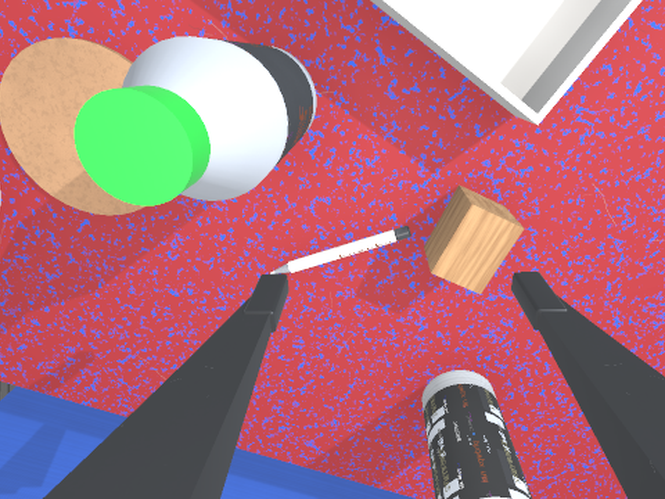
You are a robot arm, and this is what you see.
### Answer this for the image: the bottle seen at (176, 142) closer to the camera than the pen seen at (345, 250)? (Y/N)
Y

### camera to the block seen at (471, 240) distance pls
Measure in millimeters. Just the number.
233

### Can you tell how far the spot at (105, 408) is from the camera (millimeters)? Just the number.
365

### At what distance from the camera does the spot at (412, 56) appear (millimeters)? Just the number.
232

